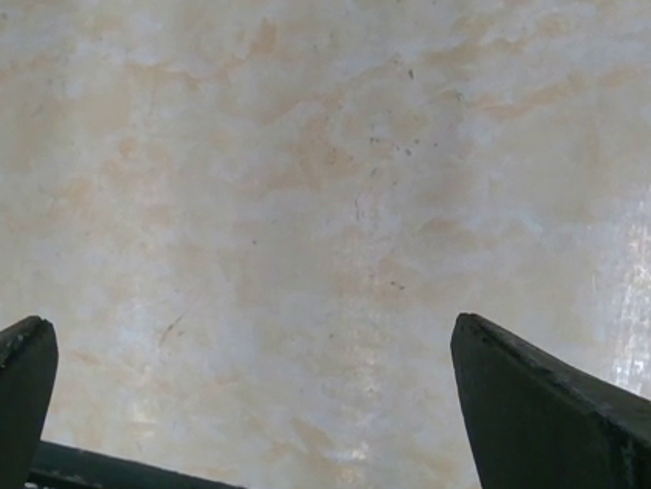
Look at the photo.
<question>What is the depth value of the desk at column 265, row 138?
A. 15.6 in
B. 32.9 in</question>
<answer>A</answer>
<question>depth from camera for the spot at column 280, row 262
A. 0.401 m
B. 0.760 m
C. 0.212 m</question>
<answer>A</answer>
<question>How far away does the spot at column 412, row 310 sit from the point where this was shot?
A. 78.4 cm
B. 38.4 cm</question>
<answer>B</answer>
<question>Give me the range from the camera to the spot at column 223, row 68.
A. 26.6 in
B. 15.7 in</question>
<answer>B</answer>
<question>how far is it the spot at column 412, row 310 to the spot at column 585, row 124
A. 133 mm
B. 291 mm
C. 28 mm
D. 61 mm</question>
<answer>A</answer>
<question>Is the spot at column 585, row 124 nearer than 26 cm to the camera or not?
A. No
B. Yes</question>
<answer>A</answer>
